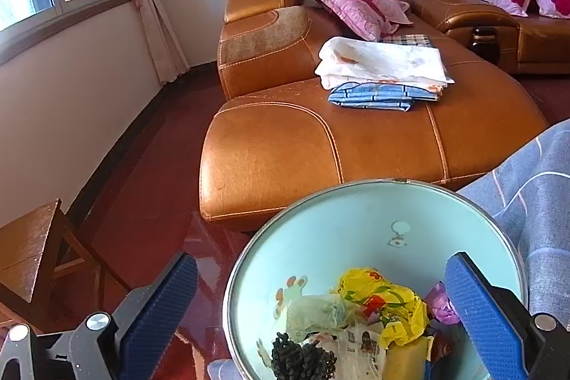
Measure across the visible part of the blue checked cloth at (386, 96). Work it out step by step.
Physical size ≈ 28.7 cm
Edges: (330, 92), (436, 100)
Size in the image = √((436 - 330)² + (100 - 92)²) = 106 px
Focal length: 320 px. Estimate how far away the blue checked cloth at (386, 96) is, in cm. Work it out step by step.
Distance = focal length · physical size / size in the image = 320 · 28.7 / 106 = 86.6 cm
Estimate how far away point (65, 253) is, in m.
1.048
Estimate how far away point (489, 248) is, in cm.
23.2
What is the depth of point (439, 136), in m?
0.757
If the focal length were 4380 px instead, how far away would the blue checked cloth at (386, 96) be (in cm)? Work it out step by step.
Distance = focal length · physical size / size in the image = 4380 · 28.7 / 106 = 1185.9 cm
